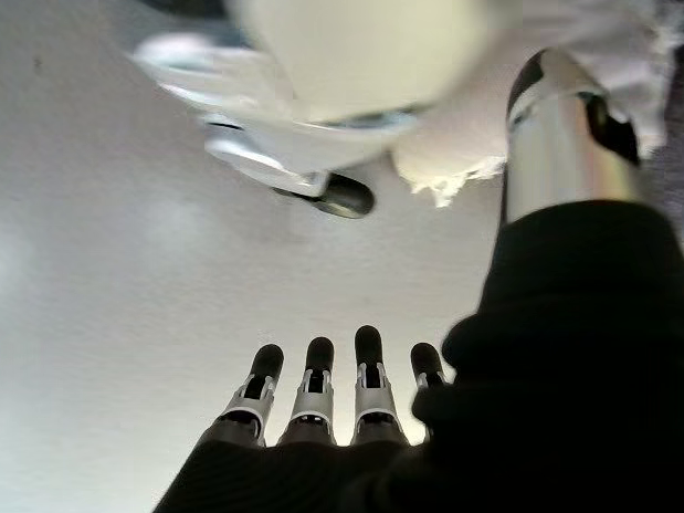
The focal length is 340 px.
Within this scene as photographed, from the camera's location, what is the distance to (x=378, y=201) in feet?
1.873

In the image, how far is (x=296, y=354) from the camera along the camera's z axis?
0.586 metres

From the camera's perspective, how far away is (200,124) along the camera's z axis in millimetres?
530

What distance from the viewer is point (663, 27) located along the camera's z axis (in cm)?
22.9

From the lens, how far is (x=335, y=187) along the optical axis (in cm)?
53.6

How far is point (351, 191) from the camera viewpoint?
1.781 ft

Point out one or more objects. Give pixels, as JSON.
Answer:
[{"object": "cushion", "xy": [456, 160]}]

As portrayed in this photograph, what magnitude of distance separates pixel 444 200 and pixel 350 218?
0.541ft

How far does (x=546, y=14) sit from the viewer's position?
269mm

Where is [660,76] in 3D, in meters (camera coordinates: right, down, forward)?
(0.222, -0.125, 0.235)

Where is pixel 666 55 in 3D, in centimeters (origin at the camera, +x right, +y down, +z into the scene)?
(22.4, -13.9, 23.1)

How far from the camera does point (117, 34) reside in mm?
508
